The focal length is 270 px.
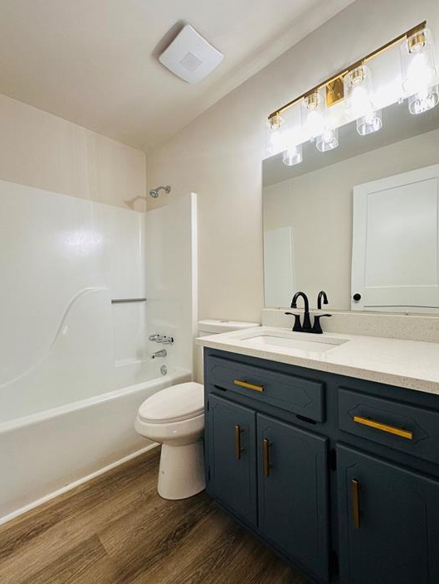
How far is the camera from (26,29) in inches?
56.4

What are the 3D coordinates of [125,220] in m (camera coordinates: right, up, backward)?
(-0.90, 0.68, -2.56)

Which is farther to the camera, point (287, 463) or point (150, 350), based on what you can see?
point (150, 350)

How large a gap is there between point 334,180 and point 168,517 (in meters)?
1.94

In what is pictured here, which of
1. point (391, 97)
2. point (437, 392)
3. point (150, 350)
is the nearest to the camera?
point (437, 392)

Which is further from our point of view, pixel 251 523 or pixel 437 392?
pixel 251 523

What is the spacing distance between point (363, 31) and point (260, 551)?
2450 mm

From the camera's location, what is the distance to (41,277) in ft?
6.65

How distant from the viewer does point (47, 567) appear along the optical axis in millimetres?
1125

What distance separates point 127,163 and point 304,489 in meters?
2.82

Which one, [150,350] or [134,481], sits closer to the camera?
[134,481]

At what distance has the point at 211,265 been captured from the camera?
210 cm

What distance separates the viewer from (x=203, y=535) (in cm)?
127

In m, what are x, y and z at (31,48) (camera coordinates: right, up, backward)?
(-1.10, 1.42, -1.55)

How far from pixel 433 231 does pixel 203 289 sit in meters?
1.46

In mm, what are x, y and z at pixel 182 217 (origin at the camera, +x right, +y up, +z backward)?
(-316, 627, -2265)

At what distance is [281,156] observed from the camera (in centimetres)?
164

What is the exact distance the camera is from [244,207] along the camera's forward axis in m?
1.87

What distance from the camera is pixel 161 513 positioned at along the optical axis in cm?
140

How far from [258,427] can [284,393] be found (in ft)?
0.70

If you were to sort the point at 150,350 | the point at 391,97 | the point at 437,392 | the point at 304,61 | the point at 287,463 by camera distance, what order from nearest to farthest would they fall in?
the point at 437,392 < the point at 287,463 < the point at 391,97 < the point at 304,61 < the point at 150,350

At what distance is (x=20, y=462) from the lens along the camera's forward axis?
1402 millimetres

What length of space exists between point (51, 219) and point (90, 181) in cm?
51
